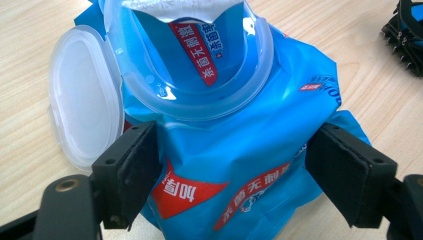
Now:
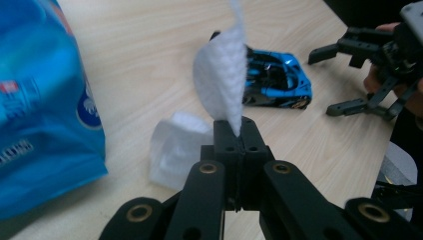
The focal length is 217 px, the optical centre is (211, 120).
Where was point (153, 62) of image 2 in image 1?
[330, 50]
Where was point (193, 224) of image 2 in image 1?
on the gripper
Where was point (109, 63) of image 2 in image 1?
hidden
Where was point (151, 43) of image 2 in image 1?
[319, 33]
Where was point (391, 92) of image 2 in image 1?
out of view
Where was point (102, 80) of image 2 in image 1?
hidden
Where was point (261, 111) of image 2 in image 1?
out of view
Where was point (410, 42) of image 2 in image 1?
out of view
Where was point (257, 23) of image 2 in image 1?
out of view
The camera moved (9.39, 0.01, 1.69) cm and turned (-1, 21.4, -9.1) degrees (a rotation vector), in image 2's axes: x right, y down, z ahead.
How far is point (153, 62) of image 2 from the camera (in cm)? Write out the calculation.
Match in image 1: (330, 50)
Lens distortion: small
Without the rotation = (330, 50) rotated by (1, -21.4, 9.1) degrees = (248, 66)
Parallax in x = 248 - 153 = 95 px
Pixels from centre = 248 - 211 = 37 px
Depth = (focal length * move right - pixels from centre * move ahead) / parallax = (217 * 9.39 - 37 * 1.69) / 95 = (2037.63 - 62.53) / 95 = 1975.1 / 95 = 20.8 cm
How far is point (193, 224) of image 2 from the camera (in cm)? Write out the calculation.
Match in image 1: it moves with the camera, so can't triangulate
Depth ≈ 4.8 cm
